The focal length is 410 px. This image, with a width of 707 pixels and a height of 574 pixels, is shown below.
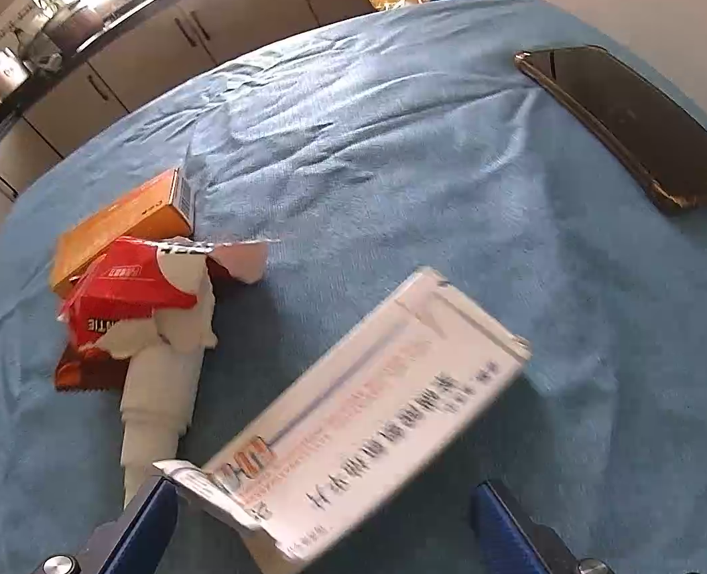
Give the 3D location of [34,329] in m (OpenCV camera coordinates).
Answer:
(-0.231, 0.019, 0.233)

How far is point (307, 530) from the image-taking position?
0.097 m

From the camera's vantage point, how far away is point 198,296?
136 mm

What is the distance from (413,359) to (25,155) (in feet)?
5.351

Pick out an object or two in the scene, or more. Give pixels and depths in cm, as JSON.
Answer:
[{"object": "white bottle", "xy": [162, 388], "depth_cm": 14.0}, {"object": "dark phone", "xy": [631, 126], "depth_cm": 17.8}, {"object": "white medicine box", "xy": [362, 435], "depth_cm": 11.0}, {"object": "orange box", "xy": [122, 228], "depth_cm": 21.1}, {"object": "red wrapper", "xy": [129, 294], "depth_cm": 14.1}]

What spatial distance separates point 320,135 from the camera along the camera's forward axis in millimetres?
242

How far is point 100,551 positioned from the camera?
0.201ft

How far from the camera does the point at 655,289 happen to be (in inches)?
5.14

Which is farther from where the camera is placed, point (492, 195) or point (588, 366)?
point (492, 195)

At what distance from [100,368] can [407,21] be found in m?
0.381

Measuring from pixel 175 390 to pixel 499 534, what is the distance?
0.407 ft

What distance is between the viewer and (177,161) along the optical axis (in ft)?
0.941

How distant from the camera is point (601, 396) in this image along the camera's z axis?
0.378 feet

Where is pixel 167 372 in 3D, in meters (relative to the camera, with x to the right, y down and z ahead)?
(-0.071, 0.031, 0.143)

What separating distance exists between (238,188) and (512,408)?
0.190 metres

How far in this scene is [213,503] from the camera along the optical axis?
0.100m

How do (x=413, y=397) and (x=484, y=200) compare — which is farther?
(x=484, y=200)

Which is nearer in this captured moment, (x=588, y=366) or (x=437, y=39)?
(x=588, y=366)
